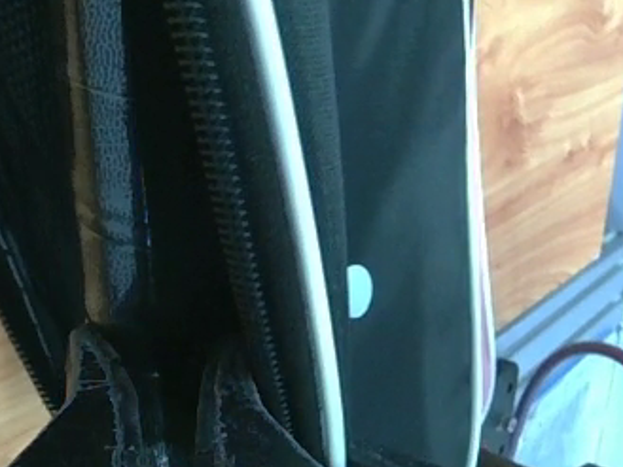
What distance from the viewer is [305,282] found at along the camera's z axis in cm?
12.5

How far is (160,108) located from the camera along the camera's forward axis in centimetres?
12.6

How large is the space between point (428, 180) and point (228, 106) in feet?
0.356

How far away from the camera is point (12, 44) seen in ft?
0.426

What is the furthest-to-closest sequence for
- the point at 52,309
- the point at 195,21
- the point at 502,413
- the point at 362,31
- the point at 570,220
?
the point at 570,220 > the point at 502,413 > the point at 362,31 > the point at 52,309 > the point at 195,21

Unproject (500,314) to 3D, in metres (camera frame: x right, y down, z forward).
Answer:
(0.100, 0.044, 0.463)

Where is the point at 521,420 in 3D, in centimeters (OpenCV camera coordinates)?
(11.9, 10.9, 49.5)

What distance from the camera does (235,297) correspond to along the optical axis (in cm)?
12.9

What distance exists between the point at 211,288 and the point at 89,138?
0.031 m

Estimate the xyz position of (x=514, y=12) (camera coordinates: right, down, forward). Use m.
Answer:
(0.090, -0.100, 0.392)

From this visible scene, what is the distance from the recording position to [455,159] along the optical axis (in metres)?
0.230

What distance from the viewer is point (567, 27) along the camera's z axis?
1.460 ft

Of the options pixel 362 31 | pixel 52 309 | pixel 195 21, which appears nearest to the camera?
pixel 195 21

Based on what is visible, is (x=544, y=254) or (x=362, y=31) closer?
(x=362, y=31)

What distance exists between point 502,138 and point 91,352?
0.321m

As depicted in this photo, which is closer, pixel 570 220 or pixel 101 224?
pixel 101 224

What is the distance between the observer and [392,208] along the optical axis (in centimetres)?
21.1

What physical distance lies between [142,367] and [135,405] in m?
0.017

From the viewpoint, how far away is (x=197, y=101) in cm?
12.3

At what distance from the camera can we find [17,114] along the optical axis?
0.133 m

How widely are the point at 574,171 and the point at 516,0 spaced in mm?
144

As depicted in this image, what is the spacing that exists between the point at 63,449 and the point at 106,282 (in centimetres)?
4.9
